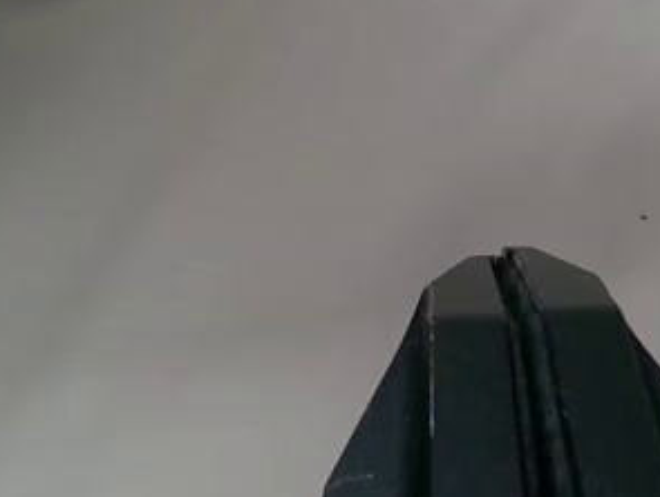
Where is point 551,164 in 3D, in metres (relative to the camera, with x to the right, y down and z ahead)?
(0.044, -0.017, 0.171)

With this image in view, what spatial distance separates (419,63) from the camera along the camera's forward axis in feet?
0.619

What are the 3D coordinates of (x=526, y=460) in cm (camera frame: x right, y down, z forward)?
(1.5, 1.6, 6.4)

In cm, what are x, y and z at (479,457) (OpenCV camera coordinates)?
(1.1, 1.5, 6.3)

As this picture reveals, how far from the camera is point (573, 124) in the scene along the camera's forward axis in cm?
17.3

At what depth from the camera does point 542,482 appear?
0.204 ft

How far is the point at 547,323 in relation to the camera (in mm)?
73

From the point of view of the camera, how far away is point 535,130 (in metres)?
0.175

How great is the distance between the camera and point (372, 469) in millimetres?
66

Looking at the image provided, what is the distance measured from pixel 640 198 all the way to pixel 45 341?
4.91 inches

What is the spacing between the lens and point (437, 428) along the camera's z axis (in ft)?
0.216

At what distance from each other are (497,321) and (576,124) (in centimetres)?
10.9

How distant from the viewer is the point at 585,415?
0.212ft

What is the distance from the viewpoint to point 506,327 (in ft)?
0.242
